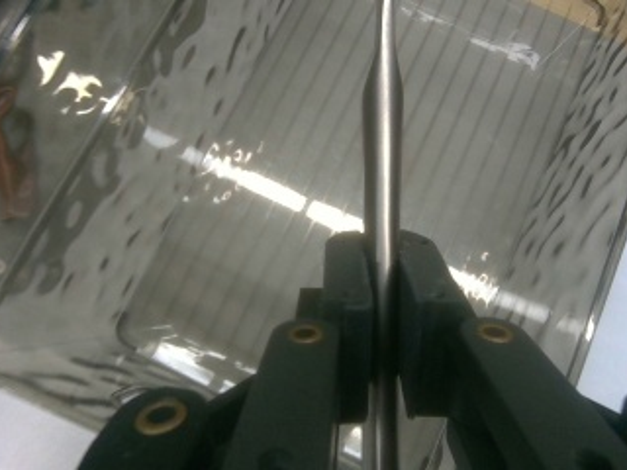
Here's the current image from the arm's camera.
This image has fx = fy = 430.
How far do you reckon the spot at [142, 102] is from the spot at [516, 261]?
A) 3.9 cm B) 7.9 cm C) 16.3 cm D) 1.9 cm
-> C
Distance of the spot at [551, 351] from the lens?
A) 7.0 cm B) 24.4 cm C) 13.1 cm
-> C
The spot at [404, 286] is it farther from camera than the spot at [516, 261]?
A) No B) Yes
-> A
Distance of the spot at [539, 100] from the lens?
A) 20.4 cm B) 13.8 cm
-> A
Distance of the spot at [618, 130] from camera < 30 cm?
A) No B) Yes
-> B
